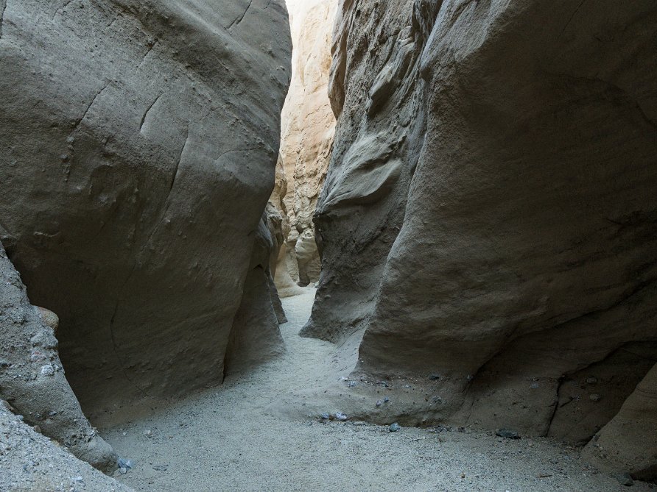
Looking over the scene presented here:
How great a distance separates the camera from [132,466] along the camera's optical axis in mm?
2587

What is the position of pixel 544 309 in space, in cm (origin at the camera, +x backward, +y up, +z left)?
(-313, -39, -132)

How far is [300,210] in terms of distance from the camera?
17.5 meters

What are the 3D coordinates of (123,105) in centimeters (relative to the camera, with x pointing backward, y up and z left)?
(-297, 81, 119)

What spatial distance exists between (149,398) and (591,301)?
293 centimetres

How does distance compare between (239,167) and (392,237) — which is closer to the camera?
(239,167)

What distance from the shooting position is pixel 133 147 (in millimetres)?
2964

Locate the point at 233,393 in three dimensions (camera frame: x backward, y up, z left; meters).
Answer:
(-3.92, -1.13, 0.72)

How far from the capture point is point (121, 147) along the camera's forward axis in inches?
114

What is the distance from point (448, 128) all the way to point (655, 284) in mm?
1518

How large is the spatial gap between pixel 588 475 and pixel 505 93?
6.43ft

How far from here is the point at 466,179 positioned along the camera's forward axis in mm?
3044

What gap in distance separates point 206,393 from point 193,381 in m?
0.14

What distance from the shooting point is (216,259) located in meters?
3.75

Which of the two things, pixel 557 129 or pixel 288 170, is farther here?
pixel 288 170

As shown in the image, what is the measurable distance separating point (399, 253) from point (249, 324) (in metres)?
1.92

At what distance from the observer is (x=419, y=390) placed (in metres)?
3.38

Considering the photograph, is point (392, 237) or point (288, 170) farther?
point (288, 170)

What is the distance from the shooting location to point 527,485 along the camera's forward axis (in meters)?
2.43

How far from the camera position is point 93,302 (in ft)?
10.2

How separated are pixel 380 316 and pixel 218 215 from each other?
134 centimetres

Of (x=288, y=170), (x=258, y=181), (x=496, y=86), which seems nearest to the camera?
(x=496, y=86)

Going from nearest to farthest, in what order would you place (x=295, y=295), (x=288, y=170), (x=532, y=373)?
(x=532, y=373) → (x=295, y=295) → (x=288, y=170)
